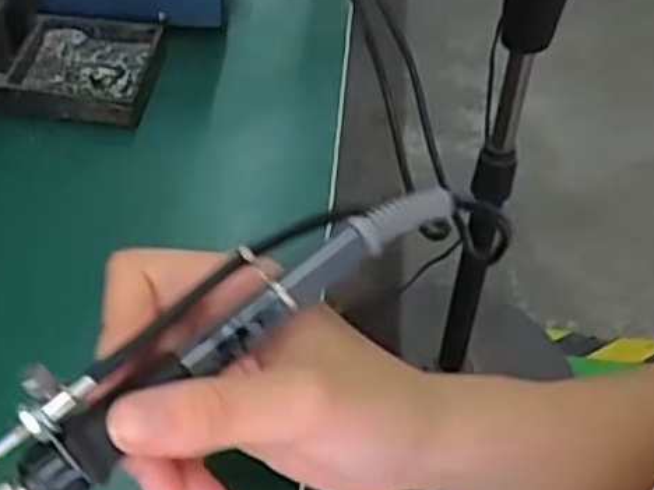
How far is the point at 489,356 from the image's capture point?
1.329m

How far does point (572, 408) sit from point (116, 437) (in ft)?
0.598

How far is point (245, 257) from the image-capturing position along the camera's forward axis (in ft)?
0.826

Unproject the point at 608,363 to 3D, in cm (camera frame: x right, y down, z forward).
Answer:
(42.3, 18.2, 139.4)

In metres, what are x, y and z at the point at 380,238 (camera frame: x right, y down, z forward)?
(0.015, -0.002, 0.266)

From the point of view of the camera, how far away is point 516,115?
0.985 metres

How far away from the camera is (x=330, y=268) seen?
0.261 m

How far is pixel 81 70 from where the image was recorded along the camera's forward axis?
481 millimetres

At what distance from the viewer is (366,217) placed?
268 mm

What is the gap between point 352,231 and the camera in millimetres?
262

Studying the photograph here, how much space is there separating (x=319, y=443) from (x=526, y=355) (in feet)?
3.807

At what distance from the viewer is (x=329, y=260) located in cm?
25.9

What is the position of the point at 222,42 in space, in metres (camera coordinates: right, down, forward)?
(-0.062, -0.118, 0.521)

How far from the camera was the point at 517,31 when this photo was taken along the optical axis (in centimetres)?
89.1

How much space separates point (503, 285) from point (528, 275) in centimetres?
4.9
